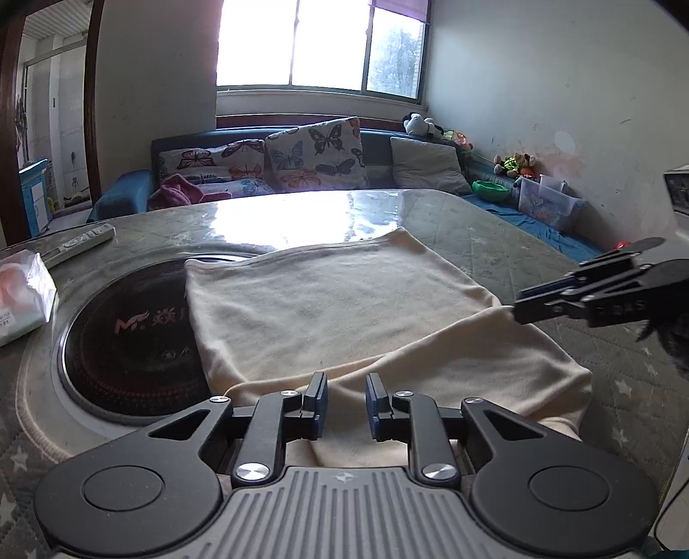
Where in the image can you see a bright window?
[323,43]

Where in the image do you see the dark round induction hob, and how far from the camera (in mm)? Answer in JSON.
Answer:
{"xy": [129, 343], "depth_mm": 230}

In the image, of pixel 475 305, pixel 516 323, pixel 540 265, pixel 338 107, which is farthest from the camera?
pixel 338 107

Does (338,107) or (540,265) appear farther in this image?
(338,107)

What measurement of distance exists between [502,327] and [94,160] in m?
2.16

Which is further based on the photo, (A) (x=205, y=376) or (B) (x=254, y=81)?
(B) (x=254, y=81)

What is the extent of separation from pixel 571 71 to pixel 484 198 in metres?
1.24

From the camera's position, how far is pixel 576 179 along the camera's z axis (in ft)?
5.46

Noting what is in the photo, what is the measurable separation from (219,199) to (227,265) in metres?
1.14

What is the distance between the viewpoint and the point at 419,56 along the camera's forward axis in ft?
8.31

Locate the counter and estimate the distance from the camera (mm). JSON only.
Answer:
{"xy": [496, 223], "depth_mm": 581}

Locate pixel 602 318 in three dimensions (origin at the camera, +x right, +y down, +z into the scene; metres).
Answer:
(0.156, 0.010, 0.150)

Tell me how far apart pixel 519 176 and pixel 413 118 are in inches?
36.04

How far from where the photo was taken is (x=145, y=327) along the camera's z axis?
9.80 inches

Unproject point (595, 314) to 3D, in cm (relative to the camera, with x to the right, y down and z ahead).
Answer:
(15.3, 0.8, 15.5)

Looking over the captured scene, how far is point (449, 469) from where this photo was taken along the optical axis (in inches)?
2.45

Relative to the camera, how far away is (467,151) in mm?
2320

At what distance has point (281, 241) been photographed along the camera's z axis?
408 mm

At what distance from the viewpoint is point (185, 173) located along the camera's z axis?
1.46 meters

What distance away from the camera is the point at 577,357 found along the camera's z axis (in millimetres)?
262

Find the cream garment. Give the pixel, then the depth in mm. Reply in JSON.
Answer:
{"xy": [344, 309], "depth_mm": 286}
